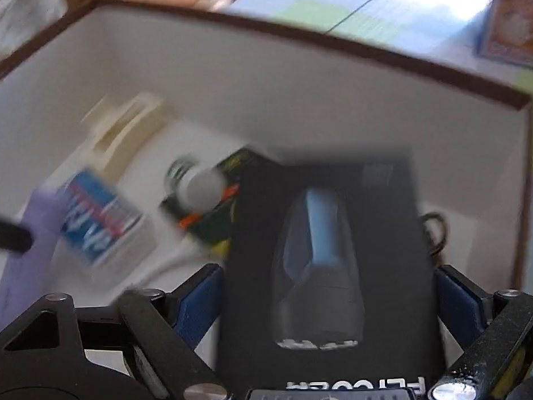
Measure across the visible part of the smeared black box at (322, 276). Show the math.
True size ~ 6.5 cm
Opposite edges: (226, 279), (432, 273)
Apparent size = sqrt((432 - 226)**2 + (279 - 273)**2) = 206 px
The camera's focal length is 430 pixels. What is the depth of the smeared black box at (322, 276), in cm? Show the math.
Depth = focal length * true size / apparent size = 430 * 6.5 / 206 = 13.6 cm
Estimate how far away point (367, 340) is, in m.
0.116
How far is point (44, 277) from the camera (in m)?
0.223
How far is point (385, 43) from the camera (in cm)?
46.5
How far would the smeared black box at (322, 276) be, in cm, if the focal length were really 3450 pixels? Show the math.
Depth = focal length * true size / apparent size = 3450 * 6.5 / 206 = 108.9 cm
